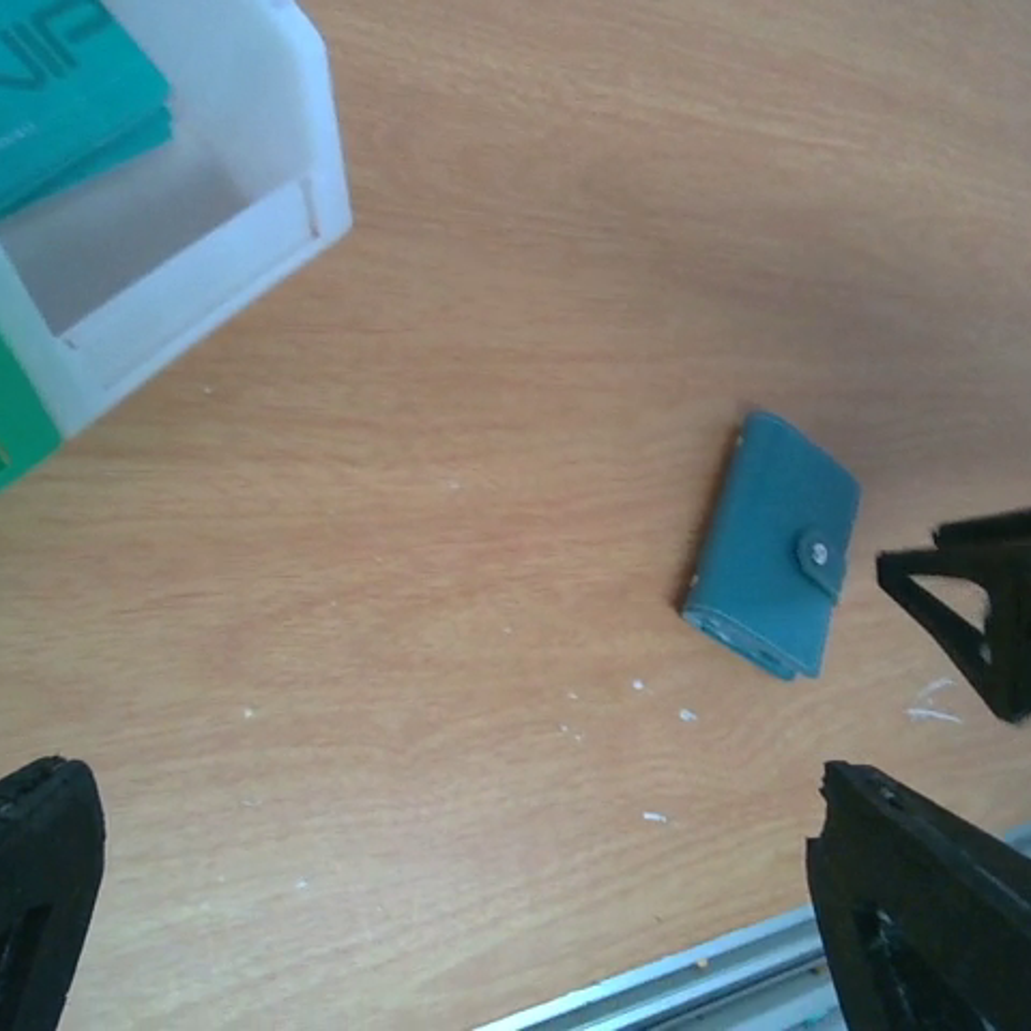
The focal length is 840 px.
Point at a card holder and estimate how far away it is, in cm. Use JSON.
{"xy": [772, 548], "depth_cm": 37.9}
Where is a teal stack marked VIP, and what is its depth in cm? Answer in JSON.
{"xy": [7, 97], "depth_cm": 25.5}
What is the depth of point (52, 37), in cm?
26.3
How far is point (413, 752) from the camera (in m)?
0.306
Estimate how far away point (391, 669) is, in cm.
30.7
